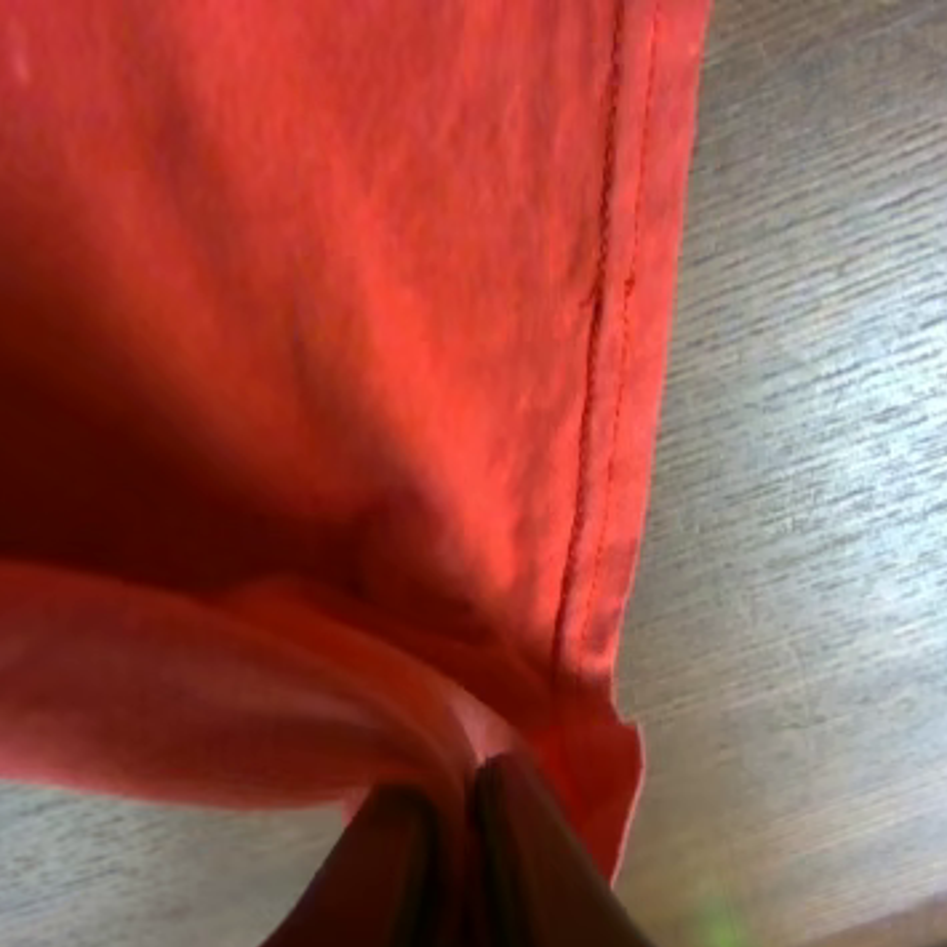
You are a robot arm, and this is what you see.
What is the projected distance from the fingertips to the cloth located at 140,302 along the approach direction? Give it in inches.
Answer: 3.2 in.
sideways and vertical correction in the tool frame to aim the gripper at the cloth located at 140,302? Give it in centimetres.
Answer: 5.7 cm left; 3.6 cm up.
